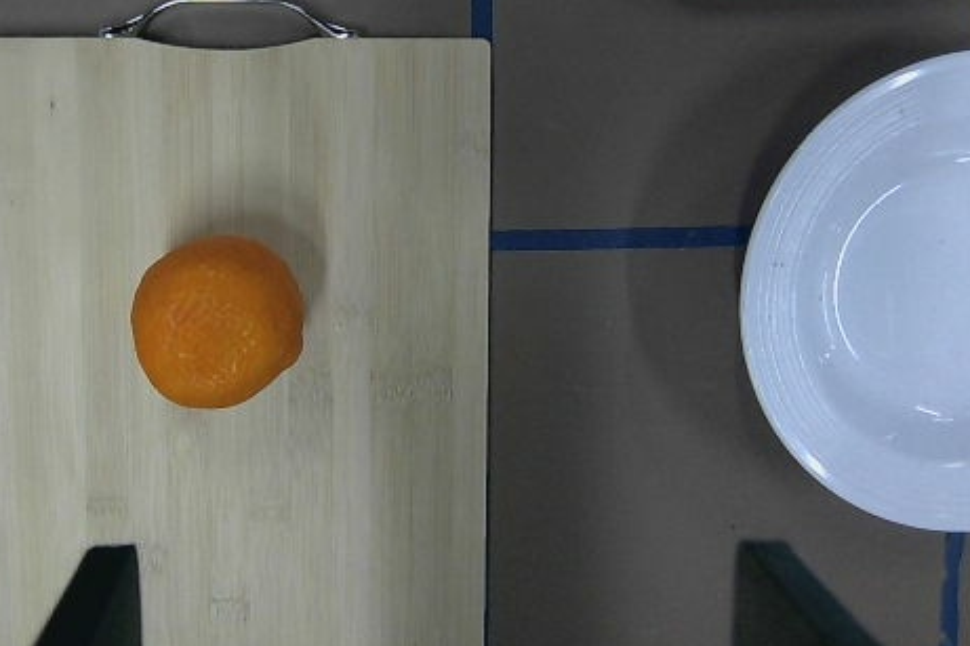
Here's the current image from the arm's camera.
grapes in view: False
